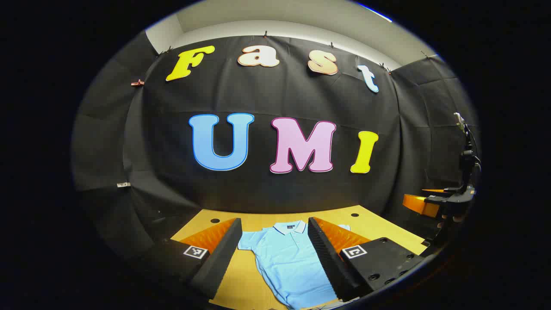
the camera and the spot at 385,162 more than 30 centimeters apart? yep
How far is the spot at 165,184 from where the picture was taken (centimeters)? 60 centimeters
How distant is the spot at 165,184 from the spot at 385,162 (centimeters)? 142 centimeters
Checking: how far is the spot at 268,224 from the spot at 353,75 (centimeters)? 115 centimeters
